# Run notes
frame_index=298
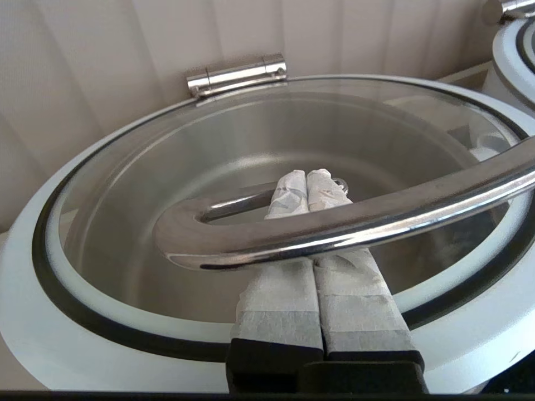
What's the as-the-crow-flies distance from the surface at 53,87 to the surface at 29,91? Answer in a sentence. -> The segment joining the surface at 53,87 and the surface at 29,91 has a length of 2.2 cm.
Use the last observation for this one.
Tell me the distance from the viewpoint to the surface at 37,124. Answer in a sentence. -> The depth of the surface at 37,124 is 38.5 cm.
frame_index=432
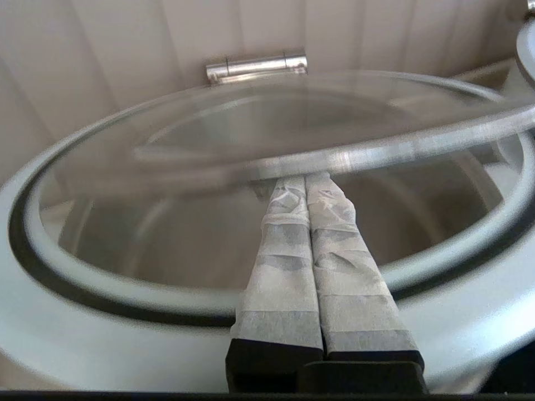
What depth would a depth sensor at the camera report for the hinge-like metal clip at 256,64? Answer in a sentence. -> Measured from the camera, the hinge-like metal clip at 256,64 is 42.4 cm away.
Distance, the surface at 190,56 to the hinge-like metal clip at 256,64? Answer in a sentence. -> The hinge-like metal clip at 256,64 lies at a distance from the surface at 190,56 of about 7.6 cm.
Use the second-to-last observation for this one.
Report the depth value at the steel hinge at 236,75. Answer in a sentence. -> The photo places the steel hinge at 236,75 at a depth of 42.0 cm.
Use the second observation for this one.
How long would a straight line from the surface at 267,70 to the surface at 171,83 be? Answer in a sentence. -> Taking depth into account, the surface at 267,70 and the surface at 171,83 are 11.3 cm apart.
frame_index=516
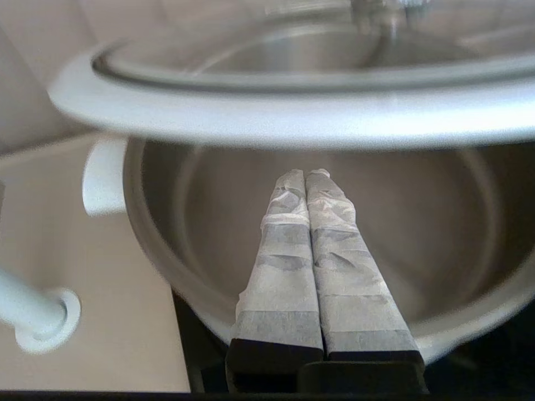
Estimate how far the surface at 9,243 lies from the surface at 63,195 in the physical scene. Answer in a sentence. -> Taking depth into account, the surface at 63,195 and the surface at 9,243 are 7.0 cm apart.
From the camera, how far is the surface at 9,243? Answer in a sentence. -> The surface at 9,243 is at a depth of 37.0 cm.
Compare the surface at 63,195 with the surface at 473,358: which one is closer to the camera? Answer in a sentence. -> Between the surface at 63,195 and the surface at 473,358, the lens is nearest to the surface at 473,358.
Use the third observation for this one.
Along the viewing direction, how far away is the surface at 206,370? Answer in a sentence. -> Measured from the camera, the surface at 206,370 is 28.4 cm away.
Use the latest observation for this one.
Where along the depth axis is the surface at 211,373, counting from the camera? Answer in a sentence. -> The distance between the lens and the surface at 211,373 is 28.3 cm.
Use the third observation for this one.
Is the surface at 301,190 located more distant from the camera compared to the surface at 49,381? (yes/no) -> no
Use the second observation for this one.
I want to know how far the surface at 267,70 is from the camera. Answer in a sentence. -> The surface at 267,70 is at a depth of 43.0 cm.
